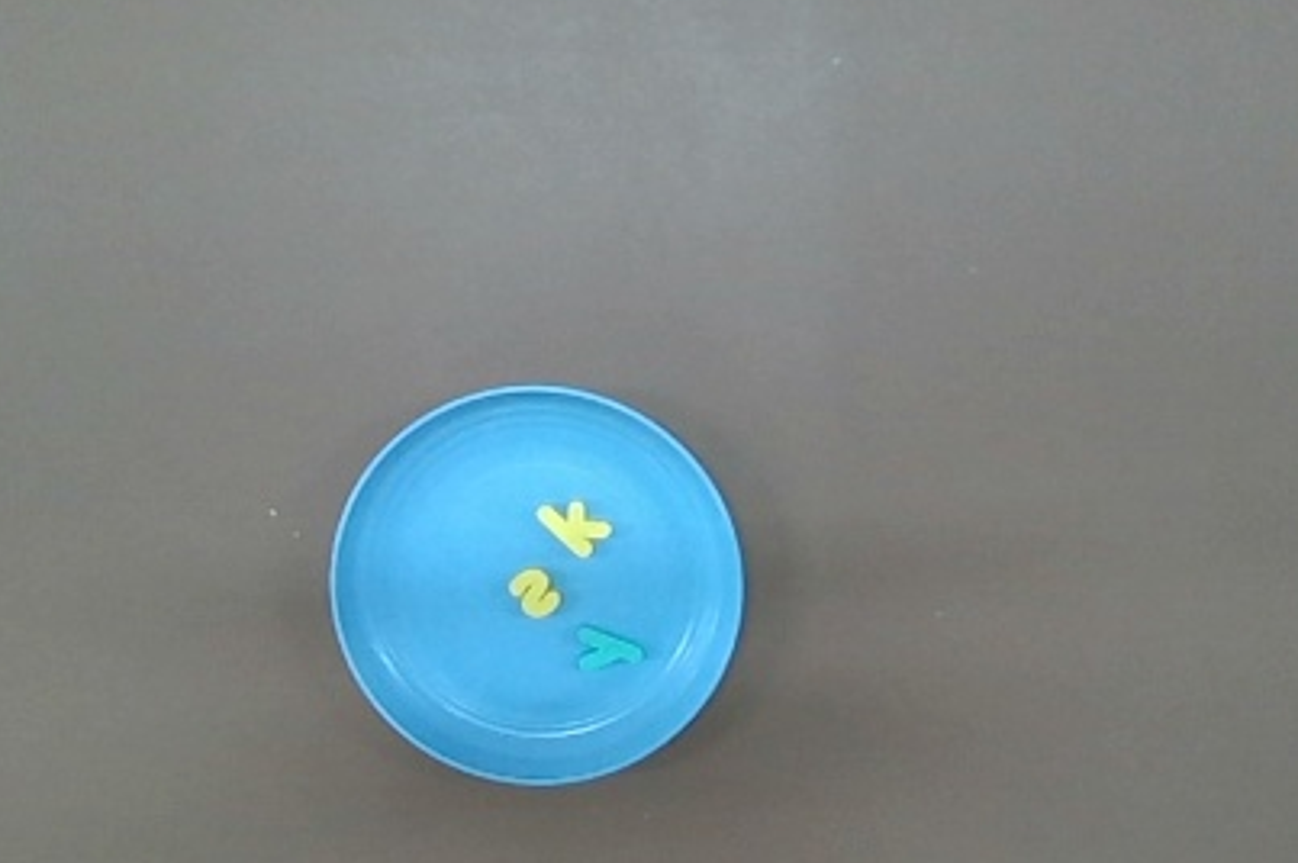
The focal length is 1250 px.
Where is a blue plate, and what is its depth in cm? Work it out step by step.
Position in the image: (429, 713)
Opposite edges: (330, 586), (745, 586)
Apparent size = 745 - 330 = 415 px
Actual size ≈ 20.0 cm
Distance = focal length · actual size / apparent size = 1250 · 20.0 / 415 = 60.2 cm
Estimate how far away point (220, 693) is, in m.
0.637
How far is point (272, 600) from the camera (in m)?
0.628
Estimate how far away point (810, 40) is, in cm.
57.7
